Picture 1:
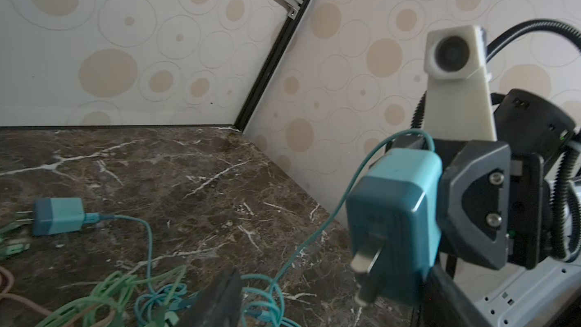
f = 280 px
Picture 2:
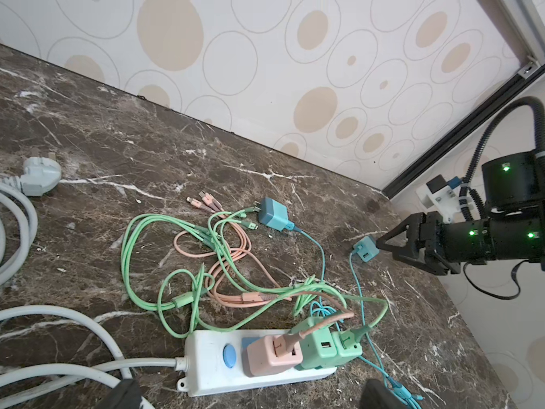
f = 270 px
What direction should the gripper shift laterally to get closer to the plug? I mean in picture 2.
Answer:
left
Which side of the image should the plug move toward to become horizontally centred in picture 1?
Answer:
right
